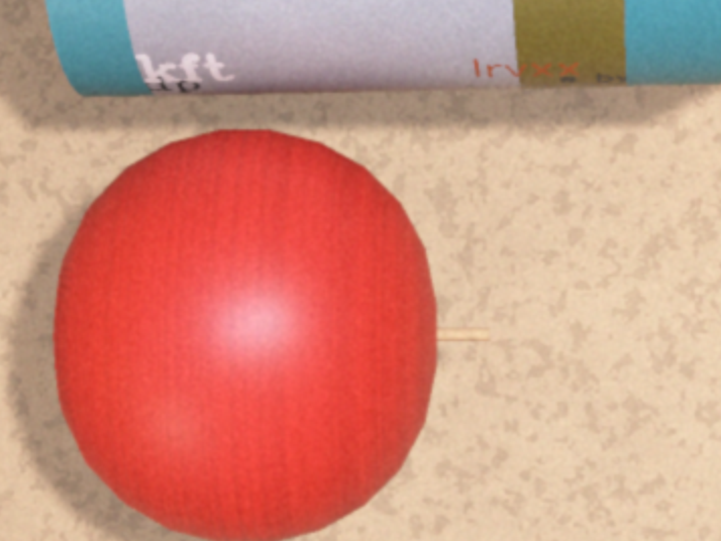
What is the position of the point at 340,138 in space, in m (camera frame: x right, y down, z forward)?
(-0.004, -0.029, 0.465)

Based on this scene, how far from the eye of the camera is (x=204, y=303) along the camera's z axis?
1.245 feet

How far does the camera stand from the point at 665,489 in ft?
1.484

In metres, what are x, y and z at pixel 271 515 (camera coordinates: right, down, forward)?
(-0.017, 0.046, 0.396)

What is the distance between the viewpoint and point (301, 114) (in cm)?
46.6

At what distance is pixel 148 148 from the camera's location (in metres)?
0.467

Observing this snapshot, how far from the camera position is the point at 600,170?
1.516 feet

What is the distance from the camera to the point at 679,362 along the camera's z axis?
45.6 cm

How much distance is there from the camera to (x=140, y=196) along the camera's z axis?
395 millimetres

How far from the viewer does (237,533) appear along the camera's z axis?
403 millimetres

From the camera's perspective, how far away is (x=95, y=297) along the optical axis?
0.390 metres
